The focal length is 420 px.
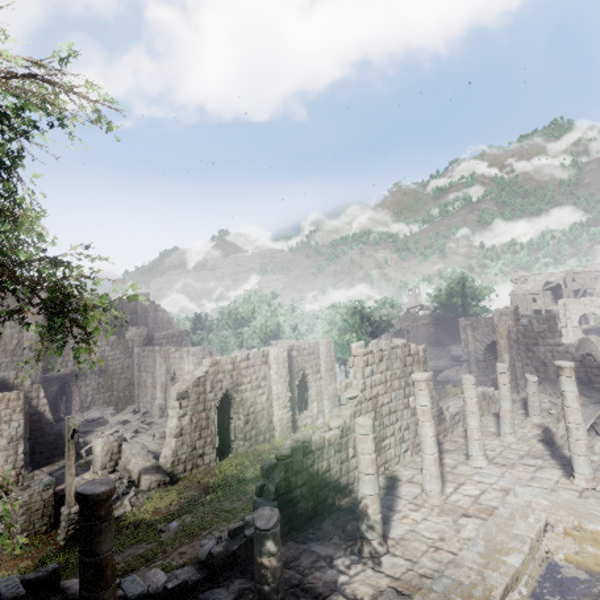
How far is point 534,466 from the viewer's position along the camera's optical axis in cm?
1630

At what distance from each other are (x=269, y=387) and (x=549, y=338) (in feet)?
58.4

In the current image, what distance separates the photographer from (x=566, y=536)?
39.2 feet

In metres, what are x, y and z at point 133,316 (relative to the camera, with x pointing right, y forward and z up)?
(-20.28, 52.33, -1.83)

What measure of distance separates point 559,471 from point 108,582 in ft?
49.5

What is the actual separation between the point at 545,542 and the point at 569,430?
398 centimetres

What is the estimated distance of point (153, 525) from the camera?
18771 mm

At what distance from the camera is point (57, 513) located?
770 inches

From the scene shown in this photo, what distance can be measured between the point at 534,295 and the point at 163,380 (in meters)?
60.5

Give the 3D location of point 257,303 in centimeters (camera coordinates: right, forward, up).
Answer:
(-539, 5407, -26)

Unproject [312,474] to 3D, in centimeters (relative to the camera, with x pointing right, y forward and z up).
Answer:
(41, 1395, -544)

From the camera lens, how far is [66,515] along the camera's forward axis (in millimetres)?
18043

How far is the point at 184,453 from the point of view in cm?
2395

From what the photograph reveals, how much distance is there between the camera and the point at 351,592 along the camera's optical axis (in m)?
10.4

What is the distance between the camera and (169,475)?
76.2ft

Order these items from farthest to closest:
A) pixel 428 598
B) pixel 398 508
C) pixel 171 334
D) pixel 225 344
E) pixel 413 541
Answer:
pixel 225 344, pixel 171 334, pixel 398 508, pixel 413 541, pixel 428 598

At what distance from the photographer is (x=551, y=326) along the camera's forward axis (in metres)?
34.7

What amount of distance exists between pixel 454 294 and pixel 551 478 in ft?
213

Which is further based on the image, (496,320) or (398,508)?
(496,320)

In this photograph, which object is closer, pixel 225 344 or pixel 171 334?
pixel 171 334

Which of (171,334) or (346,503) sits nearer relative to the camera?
(346,503)

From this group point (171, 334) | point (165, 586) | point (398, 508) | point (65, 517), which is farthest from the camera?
point (171, 334)

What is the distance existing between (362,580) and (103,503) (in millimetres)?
6872
